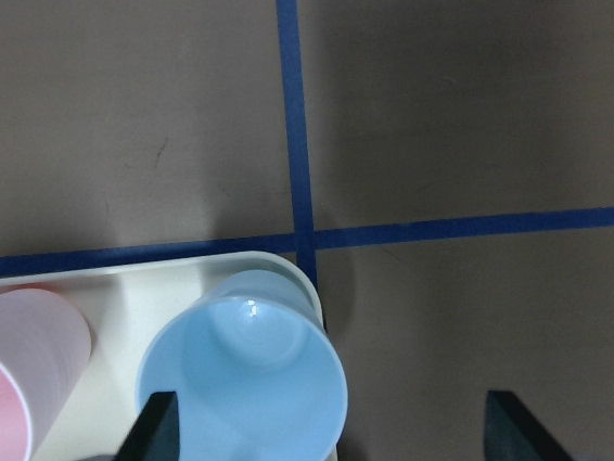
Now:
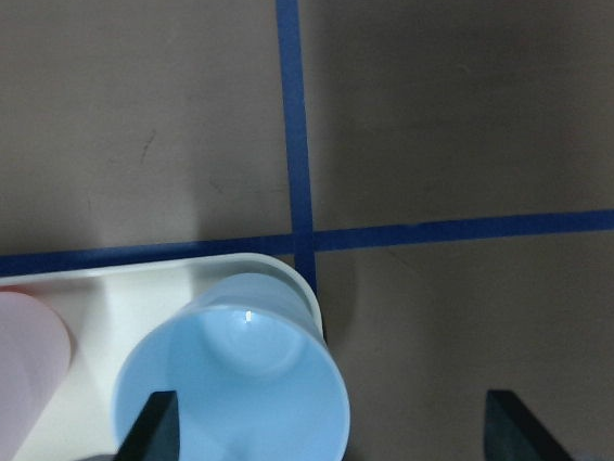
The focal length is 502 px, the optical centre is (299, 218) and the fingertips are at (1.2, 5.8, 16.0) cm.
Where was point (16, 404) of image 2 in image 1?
[48, 389]
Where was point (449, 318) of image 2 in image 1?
[441, 312]
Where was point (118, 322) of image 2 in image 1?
[135, 316]
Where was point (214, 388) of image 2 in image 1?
[224, 377]
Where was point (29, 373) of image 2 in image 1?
[58, 363]
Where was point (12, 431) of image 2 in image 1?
[45, 413]
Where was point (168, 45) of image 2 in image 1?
[179, 60]
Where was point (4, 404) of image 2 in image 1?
[39, 389]
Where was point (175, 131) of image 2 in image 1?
[185, 139]
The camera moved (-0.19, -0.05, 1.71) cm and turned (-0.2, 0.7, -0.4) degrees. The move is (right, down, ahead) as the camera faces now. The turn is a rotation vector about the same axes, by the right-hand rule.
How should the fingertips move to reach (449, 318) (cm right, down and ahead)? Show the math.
In image 1: (441, 312)
Lens distortion: small
With the camera's turn undone = (441, 312) rotated by (0.2, -0.7, 0.4) degrees = (434, 311)
Shift in x = 434 - 449 = -15 px
Pixels from centre = 434 - 299 = 135 px
Depth = (focal length * move right - pixels from centre * move ahead) / shift = (502 * (-0.19) - 135 * 1.71) / (-15) = (-95.38 - 230.85) / (-15) = -326.23 / (-15) = 21.7 cm
Right of the camera = (x - centre x) * depth / focal length = (449 - 299) * 21.7 / 502 = 6.5 cm
Down from the camera = (y - centre y) * depth / focal length = (318 - 218) * 21.7 / 502 = 4.3 cm
Offset = (right, down, depth) - fingertips = (6.5, 4.3, 21.7) - (1.2, 5.8, 16.0) = (5.3, -1.5, 5.7) cm
Would closing now pinch that exact spot? no
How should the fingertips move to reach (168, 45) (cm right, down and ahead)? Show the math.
In image 1: (179, 60)
Lens distortion: small
With the camera's turn undone = (179, 60) rotated by (0.2, -0.7, 0.4) degrees = (173, 57)
Shift in y = 57 - 45 = 12 px
Pixels from centre = 57 - 218 = -161 px
Depth = (focal length * move down - pixels from centre * move ahead) / shift = (502 * (-0.05) - (-161) * 1.71) / 12 = (-25.1 - (-275.31)) / 12 = 250.21 / 12 = 20.9 cm
Right of the camera = (x - centre x) * depth / focal length = (168 - 299) * 20.9 / 502 = -5.5 cm
Down from the camera = (y - centre y) * depth / focal length = (45 - 218) * 20.9 / 502 = -7.2 cm
Offset = (right, down, depth) - fingertips = (-5.5, -7.2, 20.9) - (1.2, 5.8, 16.0) = (-6.7, -13.0, 4.9) cm
Would closing now pinch that exact spot? no
